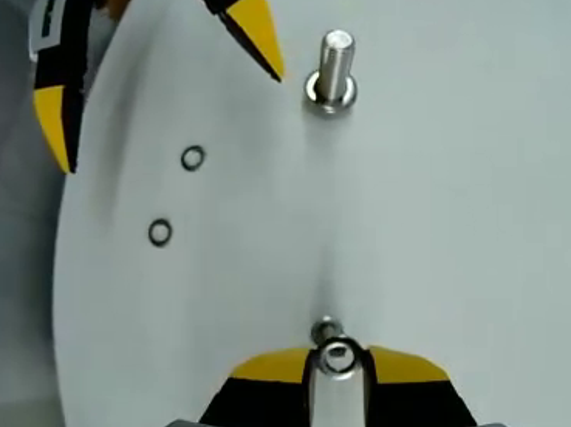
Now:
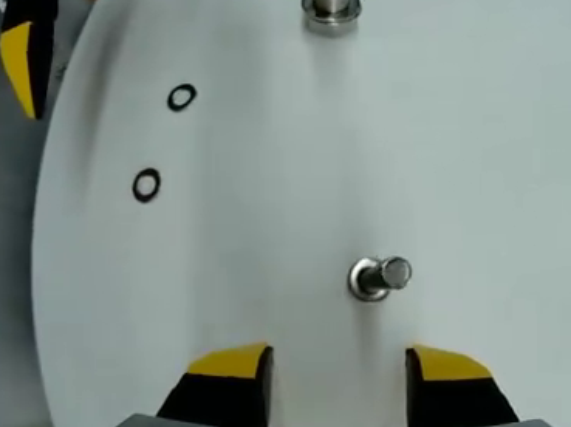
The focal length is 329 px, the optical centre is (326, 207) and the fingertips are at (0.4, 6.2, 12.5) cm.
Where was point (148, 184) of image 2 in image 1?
[161, 231]
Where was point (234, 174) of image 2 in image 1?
[233, 237]
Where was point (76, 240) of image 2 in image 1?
[96, 268]
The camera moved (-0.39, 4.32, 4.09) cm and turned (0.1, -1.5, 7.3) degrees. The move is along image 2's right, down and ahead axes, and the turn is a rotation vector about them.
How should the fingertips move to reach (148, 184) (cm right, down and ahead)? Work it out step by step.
In image 1: (161, 231)
Lens distortion: too large to triangulate
Depth by eye ≈ 15.8 cm
Right of the camera ≈ -9.6 cm
Down from the camera ≈ -1.2 cm
From the fingertips = (right, down, depth) - fingertips = (-9.6, -1.2, 15.8) - (0.4, 6.2, 12.5) = (-10.0, -7.4, 3.3) cm
Would closing now pinch that exact spot? no
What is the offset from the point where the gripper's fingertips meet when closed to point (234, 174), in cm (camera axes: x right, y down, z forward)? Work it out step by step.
In image 1: (233, 237)
Lens distortion: small
Without the rotation = (233, 237) rotated by (-0.1, 1.5, -7.3) degrees = (247, 248)
Disparity in y = 248 - 174 = 74 px
Pixels from centre = 248 - 207 = 41 px
Depth = (focal length · move down - pixels from centre · move ahead) / disparity = (329 · 4.32 - 41 · 4.09) / 74 = (1421.28 - 167.69) / 74 = 1253.59 / 74 = 16.9 cm
Right of the camera ≈ -4.9 cm
Down from the camera ≈ -1.8 cm
From the fingertips = (right, down, depth) - fingertips = (-4.9, -1.8, 16.9) - (0.4, 6.2, 12.5) = (-5.3, -8.0, 4.4) cm
Would closing now pinch that exact spot? no
